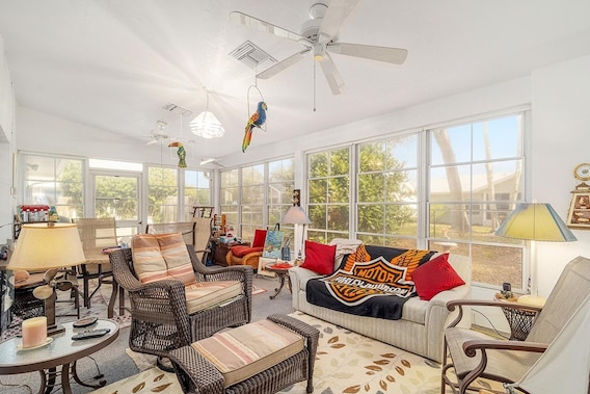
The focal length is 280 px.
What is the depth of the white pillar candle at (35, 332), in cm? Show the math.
Opposite edges: (34, 317), (34, 348)
Actual size ≈ 17.3 cm
Apparent size = 348 - 317 = 31 px
Depth = focal length * actual size / apparent size = 280 * 17.3 / 31 = 156.3 cm
